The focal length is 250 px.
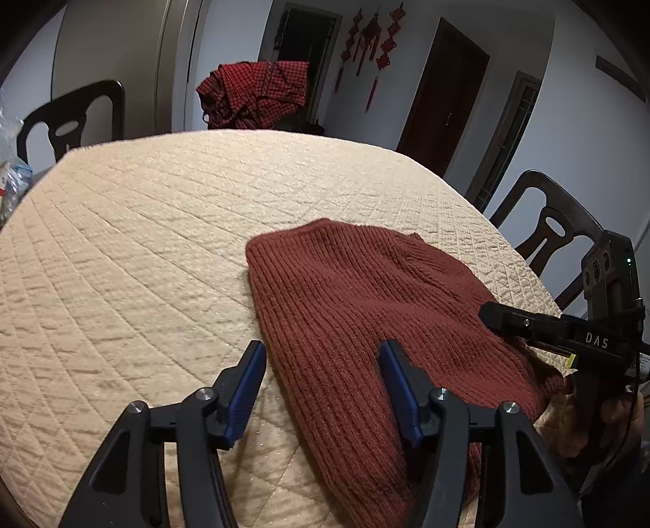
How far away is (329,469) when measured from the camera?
0.089 m

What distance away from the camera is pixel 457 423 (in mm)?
61

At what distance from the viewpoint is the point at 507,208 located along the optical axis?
58.6 centimetres

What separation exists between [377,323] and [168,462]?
0.141 meters

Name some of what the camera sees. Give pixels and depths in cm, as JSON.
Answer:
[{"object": "rust-red ribbed knit garment", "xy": [366, 317], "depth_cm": 14.2}, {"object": "beige quilted table", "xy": [142, 244], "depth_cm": 17.8}, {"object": "red checked garment", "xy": [256, 94], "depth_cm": 75.2}]

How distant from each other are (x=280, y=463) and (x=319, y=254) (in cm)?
14.2

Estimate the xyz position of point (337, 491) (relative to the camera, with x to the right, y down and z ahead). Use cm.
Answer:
(0.8, 9.6, 8.2)

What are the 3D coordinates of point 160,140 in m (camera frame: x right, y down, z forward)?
(-0.315, -0.272, 0.363)

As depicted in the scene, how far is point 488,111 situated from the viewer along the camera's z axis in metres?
1.669

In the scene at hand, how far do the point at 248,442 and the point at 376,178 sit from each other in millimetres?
405

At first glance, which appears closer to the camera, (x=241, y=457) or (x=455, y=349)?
(x=241, y=457)

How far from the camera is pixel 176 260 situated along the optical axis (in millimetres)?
176

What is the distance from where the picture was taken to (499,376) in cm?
13.3

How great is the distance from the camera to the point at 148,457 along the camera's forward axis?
4.7cm

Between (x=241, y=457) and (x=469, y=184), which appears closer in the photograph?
(x=241, y=457)

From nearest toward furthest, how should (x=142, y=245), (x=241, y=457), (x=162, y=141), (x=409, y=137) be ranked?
(x=241, y=457), (x=142, y=245), (x=162, y=141), (x=409, y=137)

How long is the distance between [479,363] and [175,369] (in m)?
0.195

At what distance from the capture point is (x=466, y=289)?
0.629 feet
